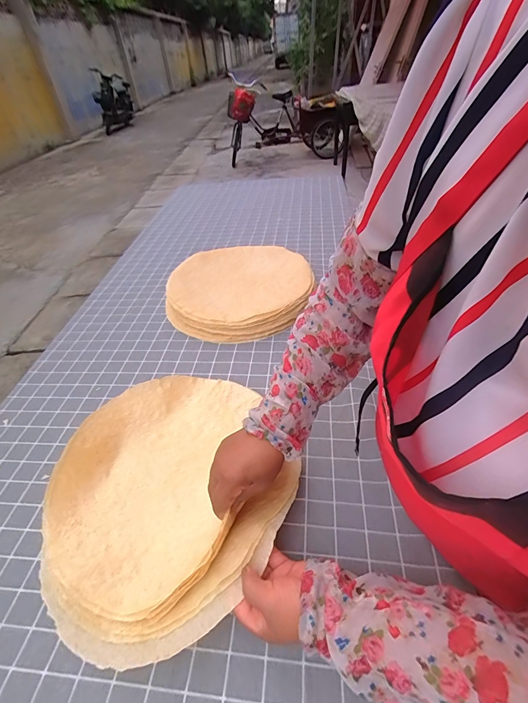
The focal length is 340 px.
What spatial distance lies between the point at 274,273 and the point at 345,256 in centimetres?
52.7

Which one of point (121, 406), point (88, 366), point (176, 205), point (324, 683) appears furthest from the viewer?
point (176, 205)

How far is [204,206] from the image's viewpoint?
1.41 meters

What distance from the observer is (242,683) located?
350 millimetres

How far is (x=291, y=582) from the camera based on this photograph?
0.34 m

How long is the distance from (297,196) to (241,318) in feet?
2.95

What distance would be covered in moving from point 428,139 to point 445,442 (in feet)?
0.70

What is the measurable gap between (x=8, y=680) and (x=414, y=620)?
0.43 metres

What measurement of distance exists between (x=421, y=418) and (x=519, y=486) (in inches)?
2.53

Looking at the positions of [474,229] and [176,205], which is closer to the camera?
[474,229]

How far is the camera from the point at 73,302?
2.35 meters

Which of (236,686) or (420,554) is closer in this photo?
(236,686)

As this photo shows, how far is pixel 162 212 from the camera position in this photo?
4.581 feet

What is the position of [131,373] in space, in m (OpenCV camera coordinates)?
(-0.278, 0.047, 0.704)

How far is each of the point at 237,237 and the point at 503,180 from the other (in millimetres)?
1035

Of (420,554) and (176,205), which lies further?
(176,205)

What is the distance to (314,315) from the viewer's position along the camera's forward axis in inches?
16.16

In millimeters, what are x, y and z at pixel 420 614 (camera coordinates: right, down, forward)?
(128, 216, 275)

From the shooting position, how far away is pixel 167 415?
0.59m

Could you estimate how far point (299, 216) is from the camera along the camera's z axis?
126.4 cm

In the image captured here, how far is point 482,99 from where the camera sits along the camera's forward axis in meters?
0.20

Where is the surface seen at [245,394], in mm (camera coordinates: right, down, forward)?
(-33, 79, 611)

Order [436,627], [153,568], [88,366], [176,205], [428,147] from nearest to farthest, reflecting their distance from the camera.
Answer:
1. [428,147]
2. [436,627]
3. [153,568]
4. [88,366]
5. [176,205]
